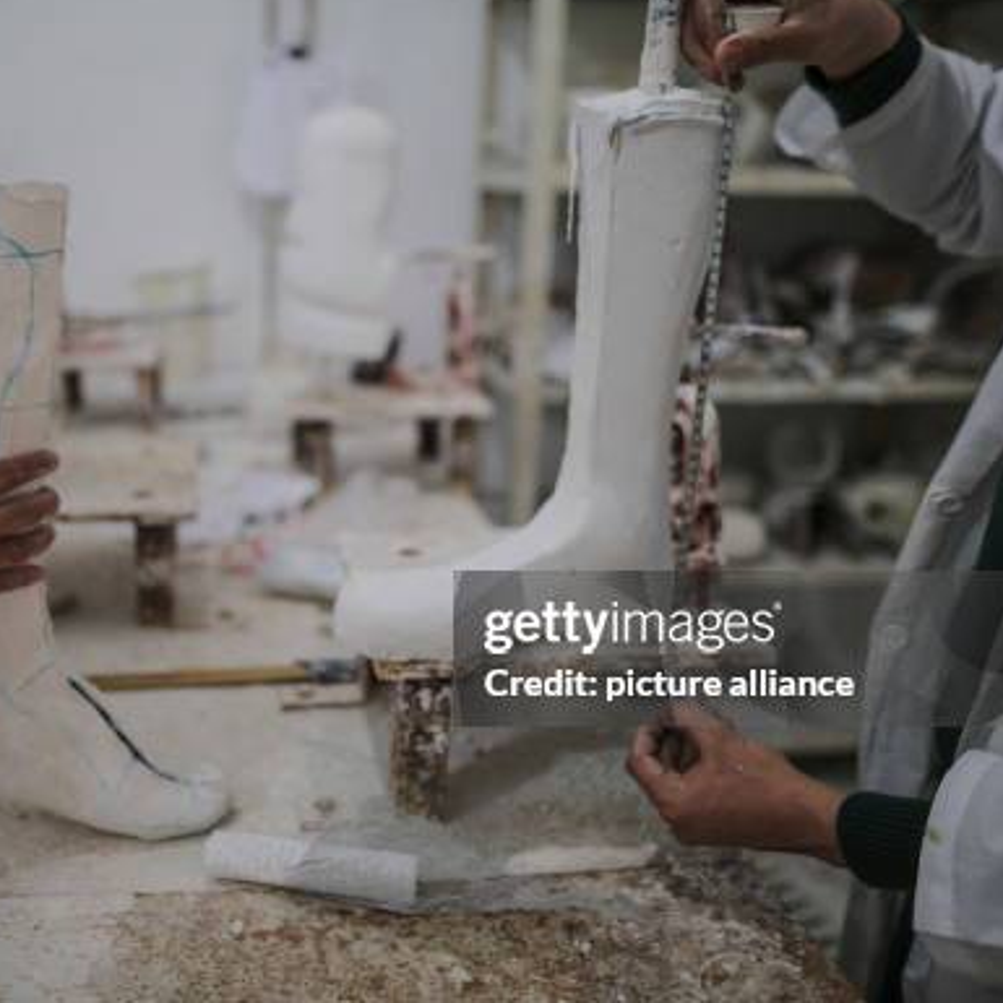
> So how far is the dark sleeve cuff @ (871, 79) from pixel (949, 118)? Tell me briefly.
Around 7.6 centimetres.
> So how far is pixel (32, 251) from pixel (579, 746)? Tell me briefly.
Around 52.2 centimetres.
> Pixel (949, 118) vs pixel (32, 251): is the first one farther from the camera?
Yes.
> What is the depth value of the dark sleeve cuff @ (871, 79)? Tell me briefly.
Around 91.8 centimetres.
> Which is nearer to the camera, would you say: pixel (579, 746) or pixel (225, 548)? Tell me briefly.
Pixel (579, 746) is nearer the lens.
